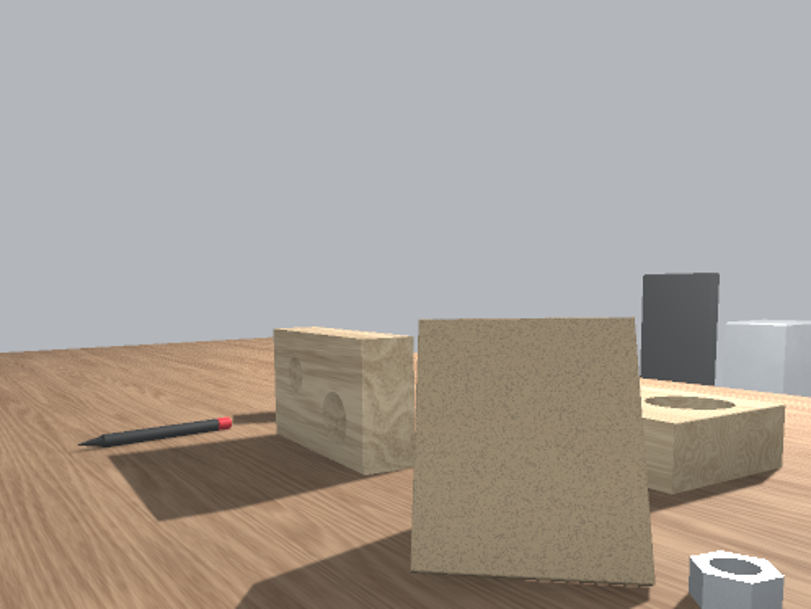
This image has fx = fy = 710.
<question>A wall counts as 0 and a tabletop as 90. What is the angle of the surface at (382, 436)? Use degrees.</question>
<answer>approx. 0°</answer>
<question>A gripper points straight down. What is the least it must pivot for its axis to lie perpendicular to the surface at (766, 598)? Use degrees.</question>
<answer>approx. 90°</answer>
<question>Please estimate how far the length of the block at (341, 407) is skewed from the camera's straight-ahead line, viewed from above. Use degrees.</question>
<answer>approx. 32°</answer>
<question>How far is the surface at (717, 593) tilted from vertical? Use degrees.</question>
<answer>approx. 0°</answer>
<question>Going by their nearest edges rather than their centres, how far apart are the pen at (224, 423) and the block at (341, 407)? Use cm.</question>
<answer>approx. 4 cm</answer>
